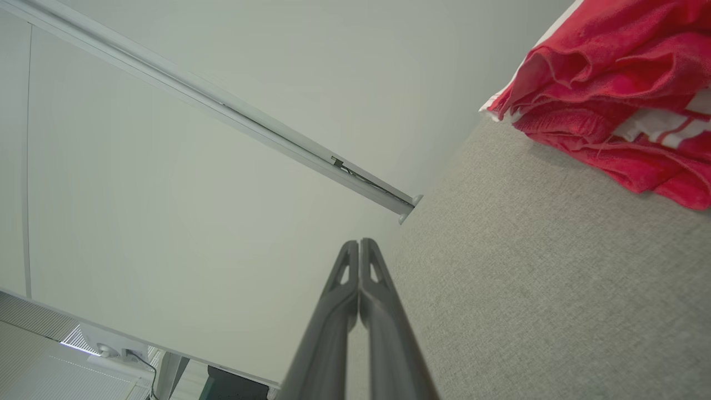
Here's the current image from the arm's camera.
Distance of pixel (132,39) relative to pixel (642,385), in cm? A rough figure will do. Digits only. 95
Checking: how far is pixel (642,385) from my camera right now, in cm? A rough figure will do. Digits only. 12
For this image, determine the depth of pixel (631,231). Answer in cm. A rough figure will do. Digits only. 15
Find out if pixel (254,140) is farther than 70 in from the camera Nope.
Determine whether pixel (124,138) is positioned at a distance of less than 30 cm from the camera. Nope.
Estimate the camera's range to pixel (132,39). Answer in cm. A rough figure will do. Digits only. 60
